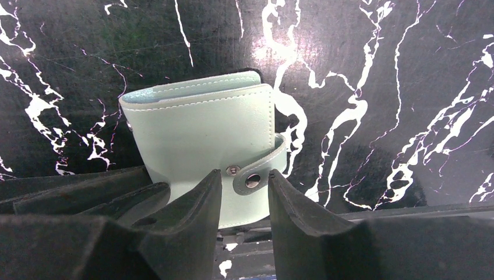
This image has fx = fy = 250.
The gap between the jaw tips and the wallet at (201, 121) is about 4 centimeters.
